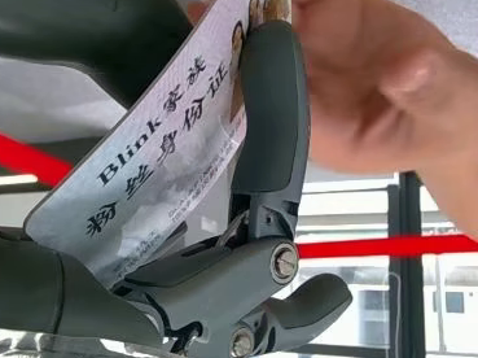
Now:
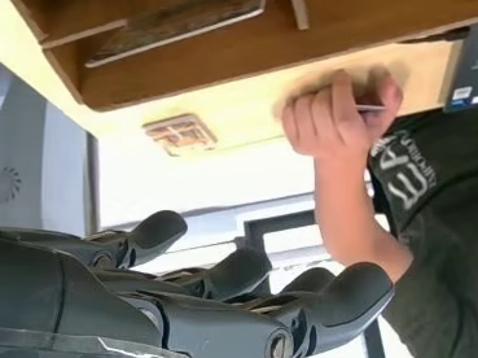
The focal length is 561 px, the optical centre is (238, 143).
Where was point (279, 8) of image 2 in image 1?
out of view
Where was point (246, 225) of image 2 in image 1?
[402, 174]
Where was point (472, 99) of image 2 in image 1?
out of view
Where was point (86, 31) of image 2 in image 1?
out of view
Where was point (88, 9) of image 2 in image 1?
out of view
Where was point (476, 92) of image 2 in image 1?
out of view
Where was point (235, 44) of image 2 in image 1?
out of view
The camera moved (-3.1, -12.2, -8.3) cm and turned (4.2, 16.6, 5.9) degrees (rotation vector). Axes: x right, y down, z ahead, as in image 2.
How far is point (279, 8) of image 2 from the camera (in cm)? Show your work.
In image 1: out of view, so can't triangulate
Estimated depth ≈ 22.4 cm
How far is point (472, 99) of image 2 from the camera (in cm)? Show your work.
In image 1: out of view, so can't triangulate
Estimated depth ≈ 59.3 cm
